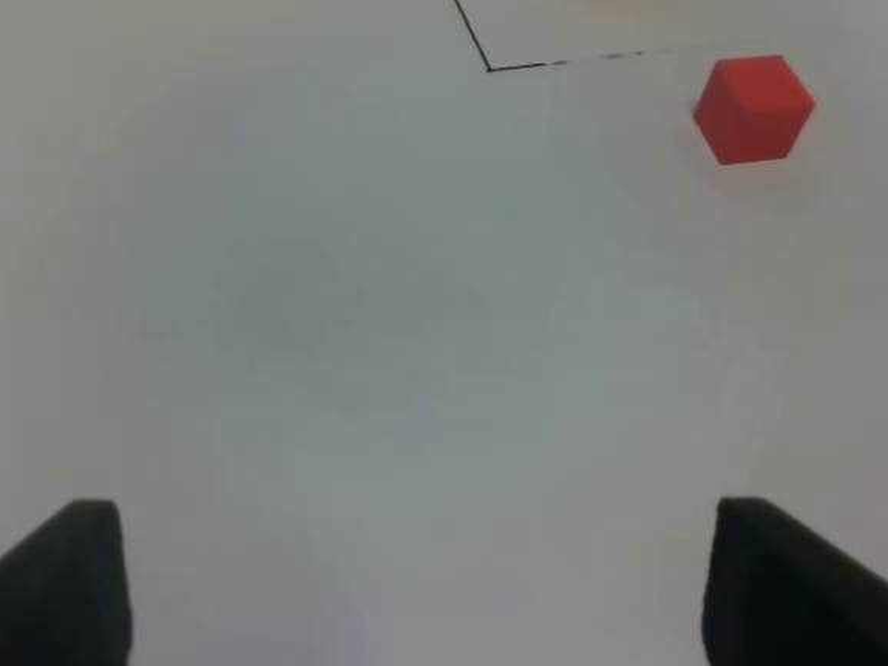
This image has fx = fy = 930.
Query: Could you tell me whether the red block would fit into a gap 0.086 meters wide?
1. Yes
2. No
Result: 1
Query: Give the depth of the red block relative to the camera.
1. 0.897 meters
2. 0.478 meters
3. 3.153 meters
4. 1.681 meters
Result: 2
